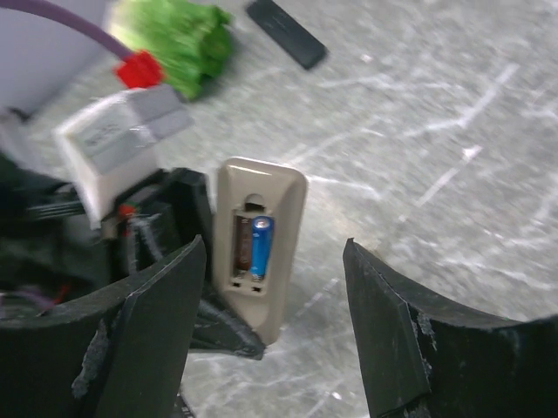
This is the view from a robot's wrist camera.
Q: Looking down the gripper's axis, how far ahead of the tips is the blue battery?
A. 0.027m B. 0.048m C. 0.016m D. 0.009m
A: A. 0.027m
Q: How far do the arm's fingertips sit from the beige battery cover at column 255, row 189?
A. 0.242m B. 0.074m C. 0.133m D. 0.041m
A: D. 0.041m
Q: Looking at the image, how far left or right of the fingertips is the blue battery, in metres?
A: 0.007m to the left.
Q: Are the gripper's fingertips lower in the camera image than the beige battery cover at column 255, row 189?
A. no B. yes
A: B. yes
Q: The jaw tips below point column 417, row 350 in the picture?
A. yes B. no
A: B. no
